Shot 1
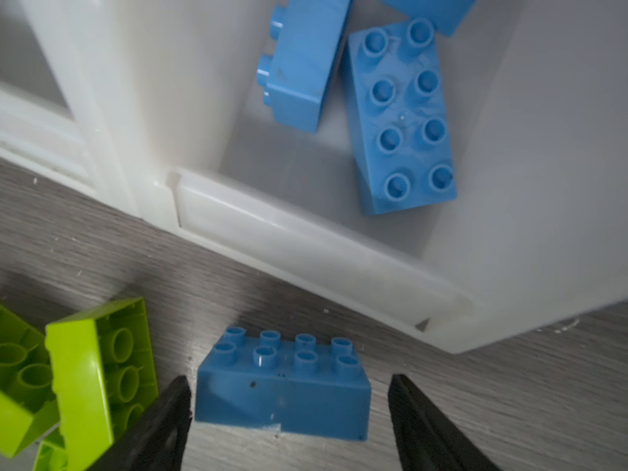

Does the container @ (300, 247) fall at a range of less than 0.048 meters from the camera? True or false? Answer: false
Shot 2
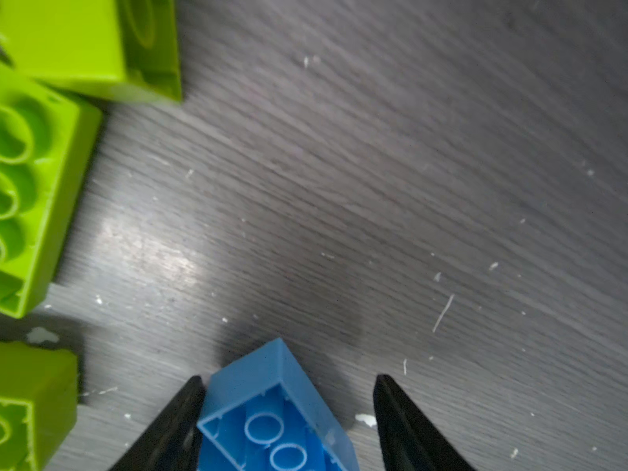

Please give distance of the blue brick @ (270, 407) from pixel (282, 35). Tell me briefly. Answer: Close to 0.103 meters.
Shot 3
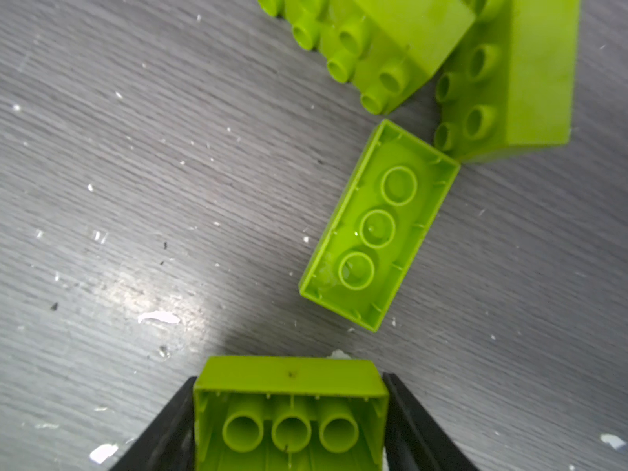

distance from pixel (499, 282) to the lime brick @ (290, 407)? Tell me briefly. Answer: Around 0.098 meters.
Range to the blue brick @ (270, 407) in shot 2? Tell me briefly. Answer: Around 0.081 meters.
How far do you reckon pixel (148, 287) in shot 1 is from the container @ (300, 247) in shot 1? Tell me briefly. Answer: Estimated: 0.087 meters.
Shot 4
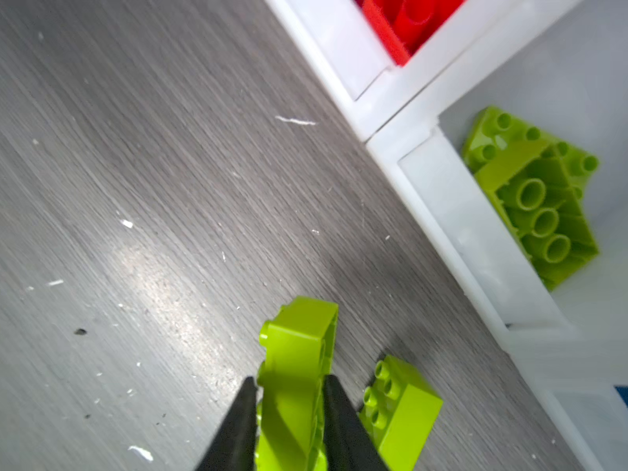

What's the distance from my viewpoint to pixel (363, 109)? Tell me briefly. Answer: Pixel (363, 109) sits about 0.121 meters away.
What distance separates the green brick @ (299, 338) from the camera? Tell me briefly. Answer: It's about 0.088 meters away.
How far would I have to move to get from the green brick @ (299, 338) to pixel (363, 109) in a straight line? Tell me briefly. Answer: That's roughly 0.095 meters.
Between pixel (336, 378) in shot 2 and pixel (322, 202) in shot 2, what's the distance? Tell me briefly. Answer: Straight line: 0.071 meters.
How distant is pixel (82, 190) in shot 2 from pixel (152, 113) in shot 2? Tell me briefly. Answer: Roughly 0.032 meters.
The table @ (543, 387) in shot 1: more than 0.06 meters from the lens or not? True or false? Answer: true
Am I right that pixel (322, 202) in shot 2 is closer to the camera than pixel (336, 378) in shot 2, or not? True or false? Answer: true
